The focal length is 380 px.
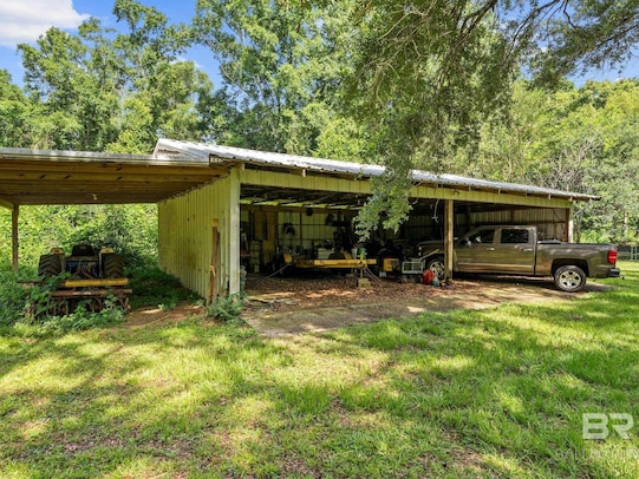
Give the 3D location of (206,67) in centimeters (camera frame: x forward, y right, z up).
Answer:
(2891, -856, 1299)

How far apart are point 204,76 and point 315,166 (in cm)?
2590

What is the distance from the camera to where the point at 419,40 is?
17.7ft

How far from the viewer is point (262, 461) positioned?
247 cm

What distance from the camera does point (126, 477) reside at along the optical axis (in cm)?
235

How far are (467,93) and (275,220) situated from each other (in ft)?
29.2

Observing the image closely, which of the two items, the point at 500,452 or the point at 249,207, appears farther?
the point at 249,207

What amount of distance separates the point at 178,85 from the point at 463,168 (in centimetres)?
2521

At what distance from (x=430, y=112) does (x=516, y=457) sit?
16.7ft

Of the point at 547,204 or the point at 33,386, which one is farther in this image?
the point at 547,204

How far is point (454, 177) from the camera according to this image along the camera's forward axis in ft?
37.6

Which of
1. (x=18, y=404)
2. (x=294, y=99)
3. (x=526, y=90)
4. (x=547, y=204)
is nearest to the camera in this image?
(x=18, y=404)

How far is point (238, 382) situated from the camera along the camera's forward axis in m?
3.68

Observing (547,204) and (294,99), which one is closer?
(547,204)

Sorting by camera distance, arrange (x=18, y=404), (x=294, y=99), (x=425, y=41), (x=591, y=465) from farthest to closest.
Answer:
(x=294, y=99)
(x=425, y=41)
(x=18, y=404)
(x=591, y=465)

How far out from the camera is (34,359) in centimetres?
441

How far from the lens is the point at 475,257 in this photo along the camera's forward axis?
10498 millimetres

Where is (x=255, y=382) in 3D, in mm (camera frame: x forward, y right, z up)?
(3685, -613, -1382)

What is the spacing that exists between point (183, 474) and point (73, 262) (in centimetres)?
686

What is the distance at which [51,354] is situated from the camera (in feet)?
15.0

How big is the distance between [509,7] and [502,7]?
0.12 m

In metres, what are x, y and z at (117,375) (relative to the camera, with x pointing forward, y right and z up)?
(3.94, -2.08, -1.40)

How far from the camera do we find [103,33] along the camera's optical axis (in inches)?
1053
